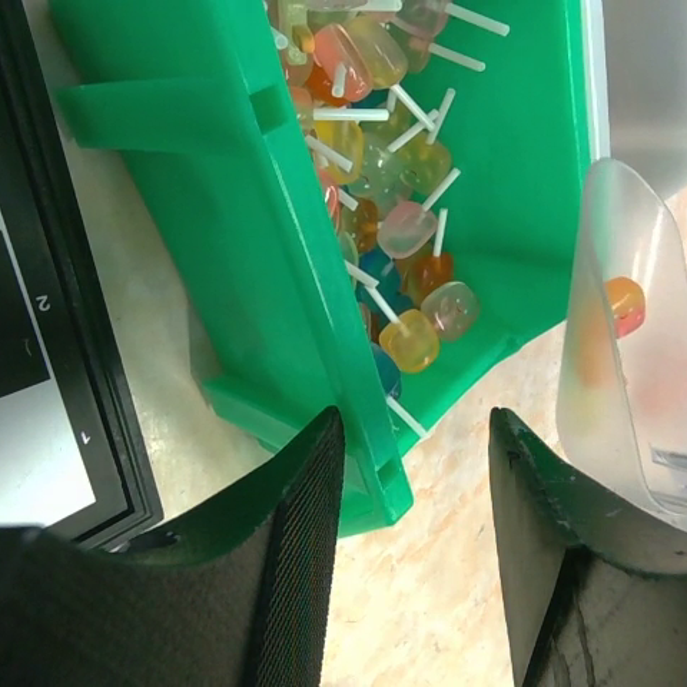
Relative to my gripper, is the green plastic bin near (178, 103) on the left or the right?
Left.
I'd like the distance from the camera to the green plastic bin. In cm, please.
Roughly 11.3 cm.
